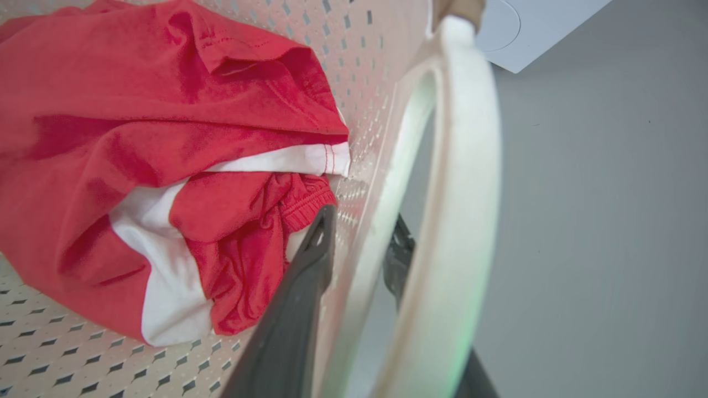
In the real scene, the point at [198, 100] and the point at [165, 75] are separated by 2.4 centimetres, point to point.
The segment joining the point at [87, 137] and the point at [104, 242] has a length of 6.6 centimetres.
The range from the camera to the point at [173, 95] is 17.5 centimetres.
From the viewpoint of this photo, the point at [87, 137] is 16.3 centimetres away.
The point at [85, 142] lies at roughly 16.3 centimetres from the camera.
